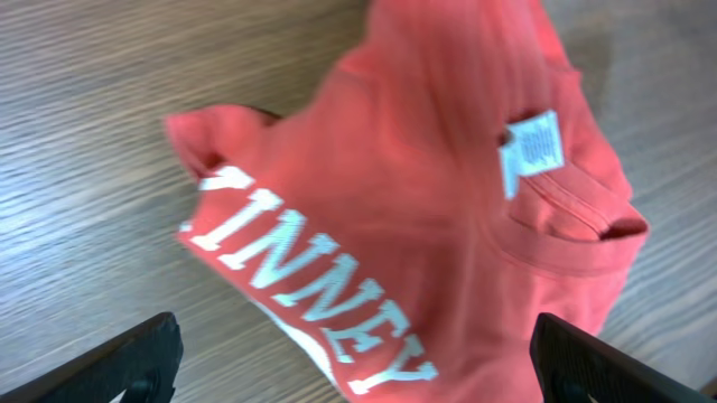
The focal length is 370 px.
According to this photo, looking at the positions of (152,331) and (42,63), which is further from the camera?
(42,63)

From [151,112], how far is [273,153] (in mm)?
64

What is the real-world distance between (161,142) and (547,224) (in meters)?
0.200

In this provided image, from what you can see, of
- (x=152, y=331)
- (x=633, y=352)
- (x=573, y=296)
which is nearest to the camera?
(x=152, y=331)

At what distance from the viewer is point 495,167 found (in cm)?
16.9

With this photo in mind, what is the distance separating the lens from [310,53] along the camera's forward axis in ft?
0.586

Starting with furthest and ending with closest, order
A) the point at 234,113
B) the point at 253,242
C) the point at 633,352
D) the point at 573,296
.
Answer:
the point at 633,352, the point at 573,296, the point at 234,113, the point at 253,242

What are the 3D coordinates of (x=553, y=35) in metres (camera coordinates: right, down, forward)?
(0.108, -0.093, 0.200)

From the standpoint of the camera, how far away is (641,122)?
258 mm

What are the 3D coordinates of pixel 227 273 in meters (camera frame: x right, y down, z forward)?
(-0.056, 0.030, 0.154)

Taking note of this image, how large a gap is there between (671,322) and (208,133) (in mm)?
379

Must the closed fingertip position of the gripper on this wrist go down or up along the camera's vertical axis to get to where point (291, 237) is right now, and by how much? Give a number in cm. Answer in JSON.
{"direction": "up", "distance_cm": 2.0}

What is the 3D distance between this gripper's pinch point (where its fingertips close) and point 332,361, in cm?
8.3

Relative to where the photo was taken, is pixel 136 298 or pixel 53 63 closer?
pixel 53 63

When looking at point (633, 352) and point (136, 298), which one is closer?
point (136, 298)

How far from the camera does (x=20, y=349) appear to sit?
15.7cm

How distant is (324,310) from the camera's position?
0.512ft

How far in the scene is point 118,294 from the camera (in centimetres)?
16.6

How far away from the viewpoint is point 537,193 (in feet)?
0.652

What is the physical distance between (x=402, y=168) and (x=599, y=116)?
0.173 meters

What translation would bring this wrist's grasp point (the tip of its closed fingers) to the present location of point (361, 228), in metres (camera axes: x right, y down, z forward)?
(0.002, -0.023, 0.056)

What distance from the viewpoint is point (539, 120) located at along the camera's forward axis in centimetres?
17.5

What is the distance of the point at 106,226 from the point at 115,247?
0.034 feet

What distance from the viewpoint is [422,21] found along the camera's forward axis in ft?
0.539

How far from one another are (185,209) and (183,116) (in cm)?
4.3

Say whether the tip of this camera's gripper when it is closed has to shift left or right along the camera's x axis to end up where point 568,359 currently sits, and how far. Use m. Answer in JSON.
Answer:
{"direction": "right", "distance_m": 0.047}

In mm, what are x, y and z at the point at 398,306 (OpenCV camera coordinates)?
(17, 45, 159)
